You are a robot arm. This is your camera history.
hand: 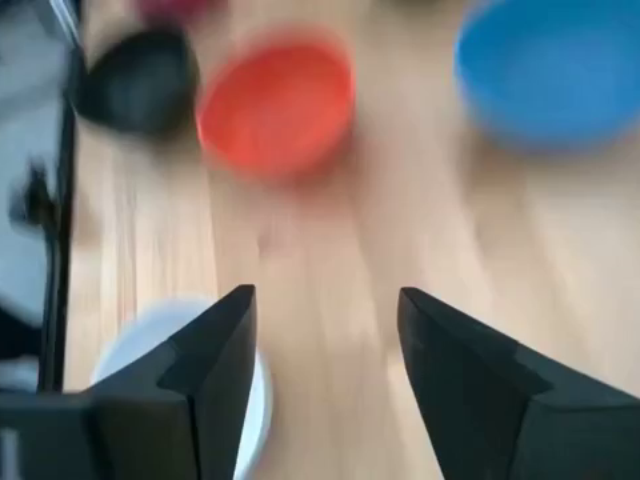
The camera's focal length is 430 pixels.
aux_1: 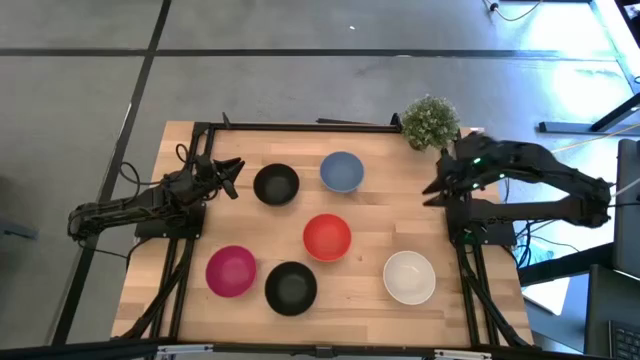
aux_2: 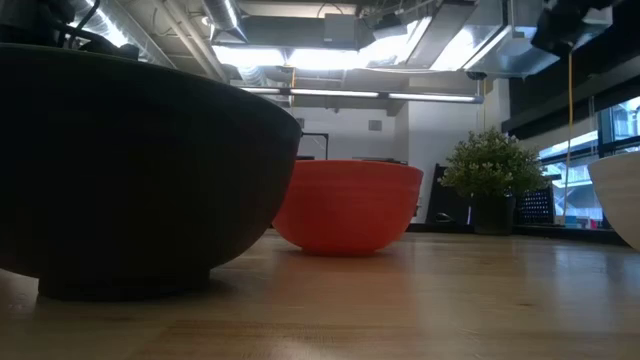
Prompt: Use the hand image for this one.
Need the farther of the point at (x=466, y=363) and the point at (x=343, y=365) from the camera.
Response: point at (x=343, y=365)

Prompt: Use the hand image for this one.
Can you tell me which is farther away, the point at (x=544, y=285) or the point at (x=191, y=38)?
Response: point at (x=191, y=38)

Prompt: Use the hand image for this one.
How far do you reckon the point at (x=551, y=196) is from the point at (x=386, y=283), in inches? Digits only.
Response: 5.7

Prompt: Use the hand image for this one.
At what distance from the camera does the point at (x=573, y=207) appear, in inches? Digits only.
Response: 13.4

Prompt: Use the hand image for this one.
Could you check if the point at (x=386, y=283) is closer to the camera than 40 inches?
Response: Yes

